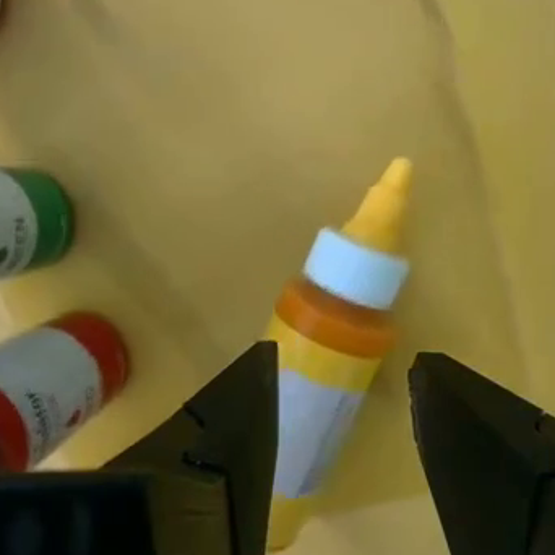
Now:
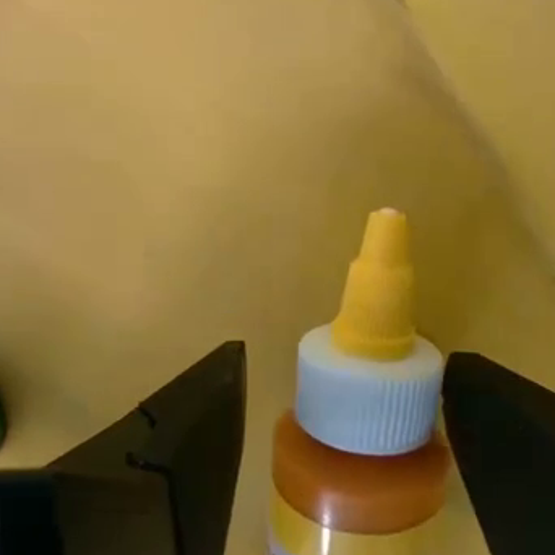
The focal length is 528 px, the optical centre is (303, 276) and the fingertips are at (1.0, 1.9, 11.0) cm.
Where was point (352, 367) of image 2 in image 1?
[352, 247]
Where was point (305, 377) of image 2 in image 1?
[318, 246]
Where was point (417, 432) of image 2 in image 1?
[384, 298]
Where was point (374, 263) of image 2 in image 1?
[386, 190]
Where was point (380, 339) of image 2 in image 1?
[374, 240]
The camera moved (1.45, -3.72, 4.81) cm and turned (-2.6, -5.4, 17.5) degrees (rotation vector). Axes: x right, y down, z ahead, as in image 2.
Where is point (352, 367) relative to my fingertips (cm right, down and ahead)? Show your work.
In image 1: (352, 247)
Lens distortion: small
Corrected for the turn = (352, 247) rotated by (2.6, 5.4, -17.5) degrees = (387, 201)
Disparity in y = 201 - 367 = -166 px
Pixels from centre = 201 - 276 = -75 px
Depth = (focal length * move down - pixels from centre * move ahead) / disparity = (528 * (-3.72) - (-75) * 4.81) / (-166) = (-1964.16 - (-360.75)) / (-166) = -1603.41 / (-166) = 9.7 cm
Right of the camera = (x - centre x) * depth / focal length = (352 - 303) * 9.7 / 528 = 0.9 cm
Down from the camera = (y - centre y) * depth / focal length = (367 - 276) * 9.7 / 528 = 1.7 cm
From the fingertips = (right, down, depth) - fingertips = (0.9, 1.7, 9.7) - (1.0, 1.9, 11.0) = (-0.1, -0.2, -1.3) cm
Would closing now pinch that exact spot? yes
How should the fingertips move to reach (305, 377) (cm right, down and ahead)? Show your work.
In image 1: (318, 246)
Lens distortion: small
Corrected for the turn = (318, 246) rotated by (2.6, 5.4, -17.5) degrees = (354, 211)
Disparity in y = 211 - 377 = -166 px
Pixels from centre = 211 - 276 = -65 px
Depth = (focal length * move down - pixels from centre * move ahead) / disparity = (528 * (-3.72) - (-65) * 4.81) / (-166) = (-1964.16 - (-312.65)) / (-166) = -1651.51 / (-166) = 9.9 cm
Right of the camera = (x - centre x) * depth / focal length = (305 - 303) * 9.9 / 528 = 0.0 cm
Down from the camera = (y - centre y) * depth / focal length = (377 - 276) * 9.9 / 528 = 1.9 cm
From the fingertips = (right, down, depth) - fingertips = (0.0, 1.9, 9.9) - (1.0, 1.9, 11.0) = (-1.0, 0.0, -1.1) cm
Would closing now pinch that exact spot? yes
